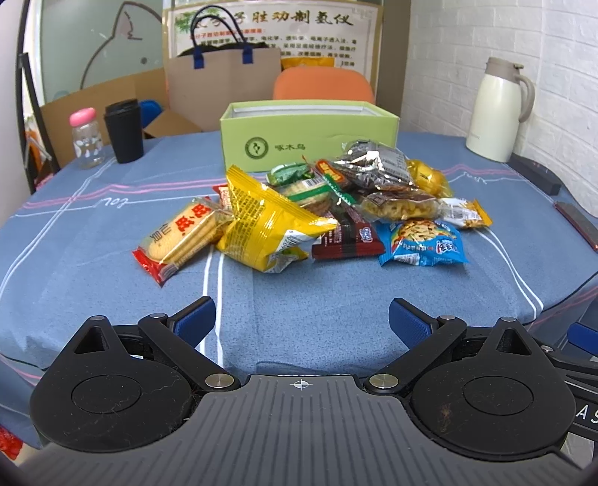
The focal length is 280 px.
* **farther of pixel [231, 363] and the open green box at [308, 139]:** the open green box at [308, 139]
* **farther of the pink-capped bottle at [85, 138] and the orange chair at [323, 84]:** the orange chair
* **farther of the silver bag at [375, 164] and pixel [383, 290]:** the silver bag at [375, 164]
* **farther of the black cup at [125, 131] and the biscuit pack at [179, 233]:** the black cup
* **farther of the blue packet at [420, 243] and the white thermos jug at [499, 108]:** the white thermos jug
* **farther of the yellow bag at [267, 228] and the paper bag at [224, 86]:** the paper bag
